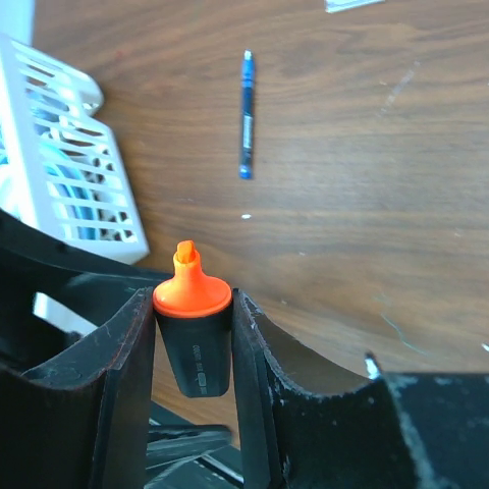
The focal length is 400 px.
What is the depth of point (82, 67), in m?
0.554
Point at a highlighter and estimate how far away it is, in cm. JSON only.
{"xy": [193, 303], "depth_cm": 12.7}
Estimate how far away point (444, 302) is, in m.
0.280
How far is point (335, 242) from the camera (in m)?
0.330
